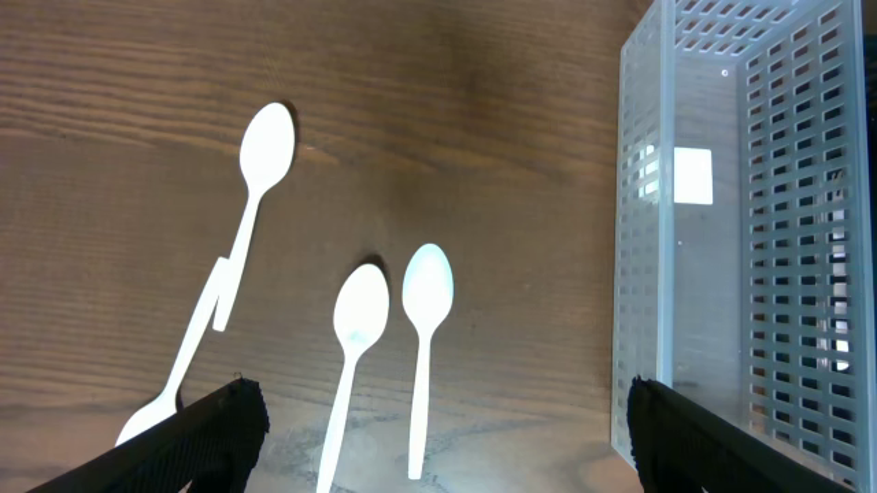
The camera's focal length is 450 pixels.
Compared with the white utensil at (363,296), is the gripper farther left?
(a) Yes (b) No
b
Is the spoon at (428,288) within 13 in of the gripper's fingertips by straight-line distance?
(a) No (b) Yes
b
